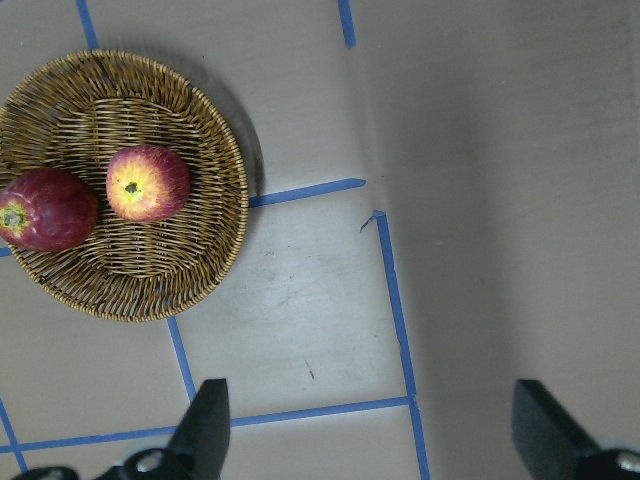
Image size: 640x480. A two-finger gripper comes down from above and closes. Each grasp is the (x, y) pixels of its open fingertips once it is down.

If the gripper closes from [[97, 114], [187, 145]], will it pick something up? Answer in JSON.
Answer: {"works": false, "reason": "slips"}

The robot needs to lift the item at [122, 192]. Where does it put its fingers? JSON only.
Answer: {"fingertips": [[144, 226], [150, 132]]}

